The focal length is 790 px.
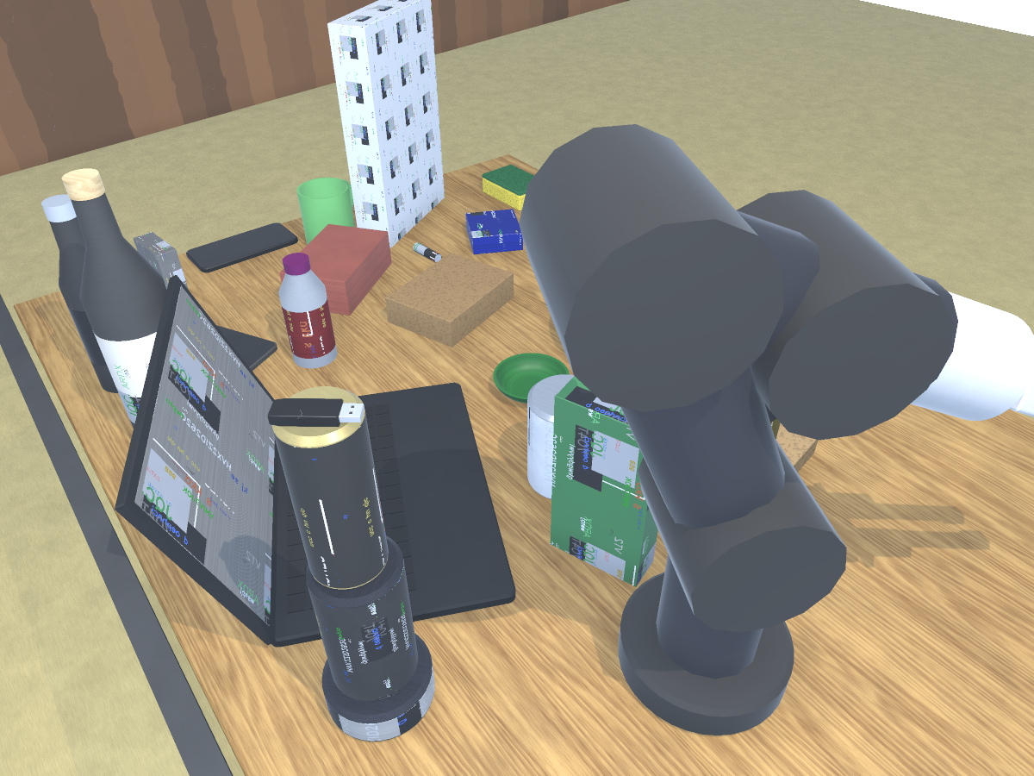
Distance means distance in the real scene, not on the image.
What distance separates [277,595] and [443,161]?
8.339 ft

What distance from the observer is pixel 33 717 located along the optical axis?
126.0 centimetres

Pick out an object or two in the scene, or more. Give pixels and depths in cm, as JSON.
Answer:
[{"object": "can", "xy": [335, 496], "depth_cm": 46.1}]

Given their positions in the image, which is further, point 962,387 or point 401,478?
point 401,478

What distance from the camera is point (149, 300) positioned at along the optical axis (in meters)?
0.749

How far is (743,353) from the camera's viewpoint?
379 mm

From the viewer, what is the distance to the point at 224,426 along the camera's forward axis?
73.2 cm

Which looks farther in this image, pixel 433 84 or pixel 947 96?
pixel 947 96

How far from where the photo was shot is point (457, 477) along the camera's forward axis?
80.3 centimetres

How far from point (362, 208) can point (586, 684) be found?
80.0cm

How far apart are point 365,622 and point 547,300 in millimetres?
265

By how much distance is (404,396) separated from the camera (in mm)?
906

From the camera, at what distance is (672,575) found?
1.871 feet

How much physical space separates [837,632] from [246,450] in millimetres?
559

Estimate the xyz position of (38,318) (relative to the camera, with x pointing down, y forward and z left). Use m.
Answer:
(-0.093, 1.061, 0.645)

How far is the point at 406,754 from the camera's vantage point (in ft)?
1.938

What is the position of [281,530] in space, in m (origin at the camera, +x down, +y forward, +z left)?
(0.136, 0.749, 0.224)

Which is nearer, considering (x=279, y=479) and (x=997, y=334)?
(x=997, y=334)
